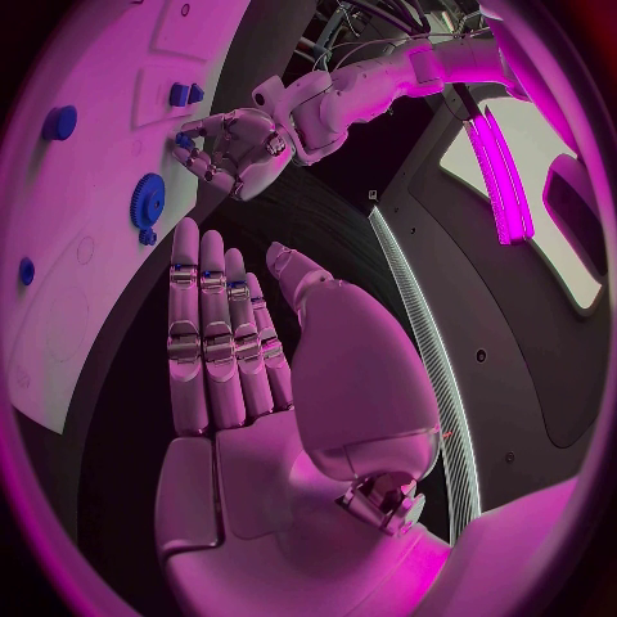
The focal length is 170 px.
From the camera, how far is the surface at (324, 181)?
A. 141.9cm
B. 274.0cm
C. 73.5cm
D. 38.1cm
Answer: B. 274.0cm
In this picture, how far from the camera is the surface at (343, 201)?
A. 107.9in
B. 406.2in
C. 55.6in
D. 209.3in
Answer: A. 107.9in
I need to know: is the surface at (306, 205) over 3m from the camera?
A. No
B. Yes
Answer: A. No
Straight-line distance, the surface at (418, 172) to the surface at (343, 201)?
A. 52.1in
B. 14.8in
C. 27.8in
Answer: A. 52.1in
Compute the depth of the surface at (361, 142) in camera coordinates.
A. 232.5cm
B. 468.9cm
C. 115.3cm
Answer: A. 232.5cm
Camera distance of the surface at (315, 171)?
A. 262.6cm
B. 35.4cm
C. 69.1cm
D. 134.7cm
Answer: A. 262.6cm
